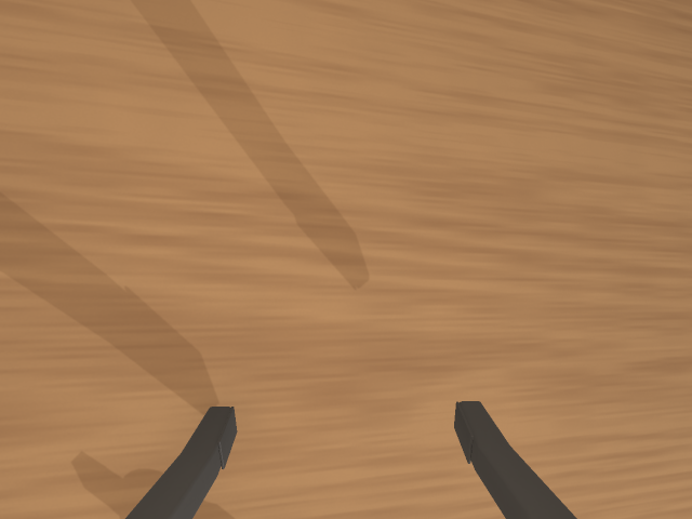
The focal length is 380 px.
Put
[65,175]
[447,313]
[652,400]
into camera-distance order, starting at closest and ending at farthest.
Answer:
[65,175] < [447,313] < [652,400]

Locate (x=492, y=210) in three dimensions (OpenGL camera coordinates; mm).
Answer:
(62, 21, -160)

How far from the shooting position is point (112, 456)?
0.119 m

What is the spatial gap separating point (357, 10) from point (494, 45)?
63 millimetres

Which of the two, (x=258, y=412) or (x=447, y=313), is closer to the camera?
(x=258, y=412)

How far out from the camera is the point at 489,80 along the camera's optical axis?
0.541 ft

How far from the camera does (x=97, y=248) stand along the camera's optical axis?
0.122 m

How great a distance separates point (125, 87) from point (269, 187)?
5.8 centimetres

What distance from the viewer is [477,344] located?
15.4 centimetres

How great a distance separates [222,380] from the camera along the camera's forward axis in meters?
0.129

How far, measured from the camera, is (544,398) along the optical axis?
16.0 centimetres

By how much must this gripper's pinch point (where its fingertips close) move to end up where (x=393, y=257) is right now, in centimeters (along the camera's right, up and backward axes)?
(1.8, 5.2, -2.4)

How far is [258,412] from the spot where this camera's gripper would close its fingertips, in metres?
0.031

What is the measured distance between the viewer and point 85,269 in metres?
0.121

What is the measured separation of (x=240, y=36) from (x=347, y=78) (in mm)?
42

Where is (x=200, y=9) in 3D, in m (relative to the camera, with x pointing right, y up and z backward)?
(-0.052, 0.090, -0.136)

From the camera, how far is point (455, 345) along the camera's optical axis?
15.1 centimetres

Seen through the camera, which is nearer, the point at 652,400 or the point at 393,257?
the point at 393,257

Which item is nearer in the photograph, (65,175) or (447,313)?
(65,175)

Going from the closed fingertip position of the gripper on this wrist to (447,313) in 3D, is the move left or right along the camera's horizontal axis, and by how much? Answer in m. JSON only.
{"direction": "right", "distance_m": 0.041}

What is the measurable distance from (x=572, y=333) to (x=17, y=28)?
0.235 meters

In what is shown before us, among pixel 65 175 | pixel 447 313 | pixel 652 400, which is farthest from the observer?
pixel 652 400

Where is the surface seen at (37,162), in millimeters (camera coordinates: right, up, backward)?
(-98, 31, -120)

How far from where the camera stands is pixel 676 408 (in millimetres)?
177

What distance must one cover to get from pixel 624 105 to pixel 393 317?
156 mm

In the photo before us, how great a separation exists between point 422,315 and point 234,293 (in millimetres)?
72
